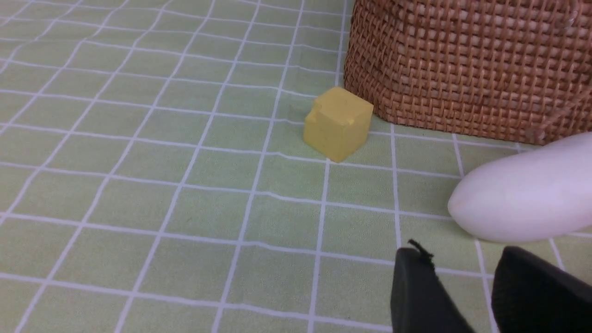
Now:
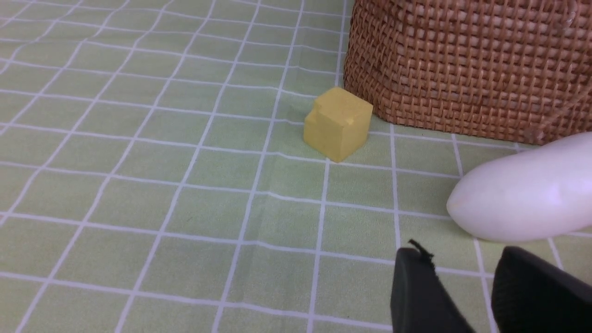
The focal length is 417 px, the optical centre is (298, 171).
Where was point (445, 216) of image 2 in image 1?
[446, 217]
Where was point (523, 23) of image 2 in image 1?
[525, 22]
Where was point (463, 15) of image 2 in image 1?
[464, 14]
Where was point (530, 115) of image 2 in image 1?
[531, 115]
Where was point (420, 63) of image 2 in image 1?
[420, 62]
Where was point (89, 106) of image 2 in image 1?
[88, 105]
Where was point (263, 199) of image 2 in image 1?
[263, 199]
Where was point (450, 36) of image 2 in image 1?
[451, 35]
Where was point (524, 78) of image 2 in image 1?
[525, 78]
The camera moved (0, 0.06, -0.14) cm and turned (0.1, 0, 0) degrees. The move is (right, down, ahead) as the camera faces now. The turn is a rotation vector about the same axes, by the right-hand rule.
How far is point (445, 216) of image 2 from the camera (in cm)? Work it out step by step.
Match in image 1: (446, 217)
Lens distortion: small
Corrected for the turn = (446, 217) rotated by (-0.1, 0, 0) degrees = (446, 218)
Parallax in y = 218 - 216 = 2 px, too small to triangulate
Depth by eye ≈ 27.0 cm
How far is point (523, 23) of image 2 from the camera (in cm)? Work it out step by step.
Match in image 1: (525, 22)
Lens distortion: small
Corrected for the turn = (525, 22) rotated by (-0.1, 0, 0) degrees = (525, 23)
Parallax in x = 525 - 523 = 2 px, too small to triangulate
Depth by eye ≈ 26.2 cm
